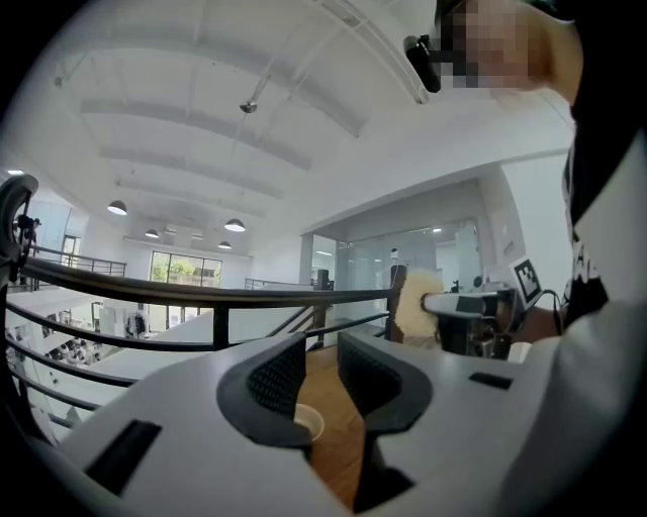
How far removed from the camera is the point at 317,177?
10.515ft

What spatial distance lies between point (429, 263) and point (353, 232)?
2.29 meters

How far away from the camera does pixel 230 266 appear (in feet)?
20.39

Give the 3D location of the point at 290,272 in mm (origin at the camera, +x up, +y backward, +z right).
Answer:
(-355, -4080, -877)

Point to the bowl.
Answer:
(308,423)

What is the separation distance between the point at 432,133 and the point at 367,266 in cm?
364.3

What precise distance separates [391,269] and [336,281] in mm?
3136

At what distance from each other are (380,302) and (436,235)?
227.8 centimetres

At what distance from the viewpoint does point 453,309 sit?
0.465ft

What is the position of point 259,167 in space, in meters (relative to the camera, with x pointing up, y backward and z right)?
(2.381, -3.447, -1.645)

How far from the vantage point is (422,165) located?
4.820 ft

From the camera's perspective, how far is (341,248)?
197.23 inches

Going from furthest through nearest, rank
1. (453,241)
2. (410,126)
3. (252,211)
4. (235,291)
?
1. (252,211)
2. (453,241)
3. (410,126)
4. (235,291)

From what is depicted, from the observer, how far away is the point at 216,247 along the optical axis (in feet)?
19.30

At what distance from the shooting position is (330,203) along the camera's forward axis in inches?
108.68

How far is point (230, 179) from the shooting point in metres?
3.71

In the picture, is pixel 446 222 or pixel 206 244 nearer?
pixel 446 222

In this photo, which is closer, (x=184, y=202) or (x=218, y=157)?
(x=218, y=157)
